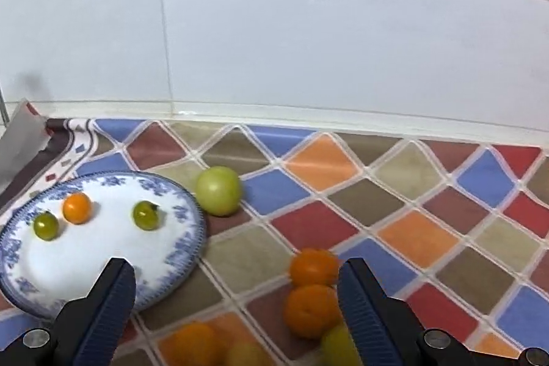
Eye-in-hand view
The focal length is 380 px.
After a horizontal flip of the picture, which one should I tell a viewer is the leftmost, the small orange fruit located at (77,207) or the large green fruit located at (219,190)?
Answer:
the large green fruit
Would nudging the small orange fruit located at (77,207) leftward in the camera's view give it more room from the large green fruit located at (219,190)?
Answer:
yes
